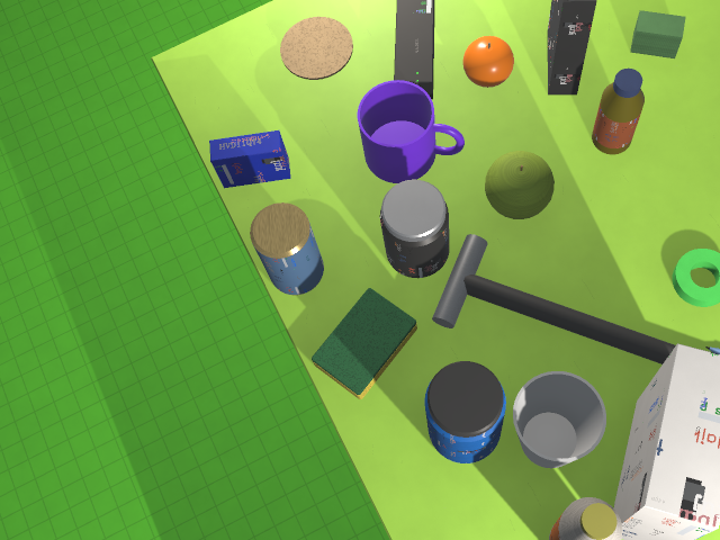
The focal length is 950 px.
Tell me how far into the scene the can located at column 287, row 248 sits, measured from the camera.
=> The camera is 1016 millimeters from the can located at column 287, row 248.
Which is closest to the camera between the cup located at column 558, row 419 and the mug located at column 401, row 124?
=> The closer one is the cup.
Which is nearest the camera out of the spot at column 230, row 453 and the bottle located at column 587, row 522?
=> The nearer one is the bottle located at column 587, row 522.
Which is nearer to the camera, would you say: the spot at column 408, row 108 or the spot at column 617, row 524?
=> Pretty sure it's the spot at column 617, row 524.
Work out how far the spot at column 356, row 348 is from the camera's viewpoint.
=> The camera is 1067 millimeters from the spot at column 356, row 348.
